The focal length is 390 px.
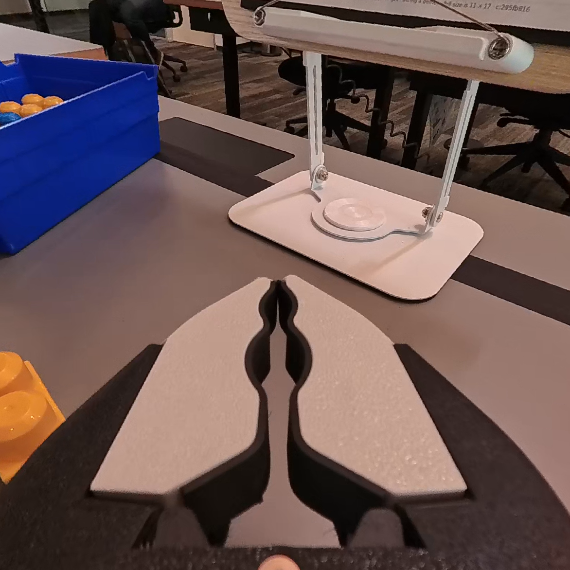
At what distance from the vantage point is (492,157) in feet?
8.162

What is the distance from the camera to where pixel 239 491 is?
69 mm

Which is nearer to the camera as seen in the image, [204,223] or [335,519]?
[335,519]

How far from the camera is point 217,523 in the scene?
70mm

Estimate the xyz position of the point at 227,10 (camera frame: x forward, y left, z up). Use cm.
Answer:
(37.4, 5.4, 24.9)

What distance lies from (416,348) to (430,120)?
224.8 cm

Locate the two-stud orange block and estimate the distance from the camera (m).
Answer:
[9,411], 0.164 m

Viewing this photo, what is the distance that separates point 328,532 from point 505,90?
5.448 feet

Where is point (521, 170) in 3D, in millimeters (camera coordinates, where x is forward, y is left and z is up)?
(2318, -1355, 640)

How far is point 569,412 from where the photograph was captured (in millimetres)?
239

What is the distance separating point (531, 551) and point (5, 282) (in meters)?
0.379

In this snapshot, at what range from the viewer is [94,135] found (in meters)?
0.412

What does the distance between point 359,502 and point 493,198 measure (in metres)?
0.482

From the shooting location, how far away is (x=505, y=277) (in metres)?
0.345

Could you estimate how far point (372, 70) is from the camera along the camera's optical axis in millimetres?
1903

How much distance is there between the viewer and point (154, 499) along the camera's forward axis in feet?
0.198
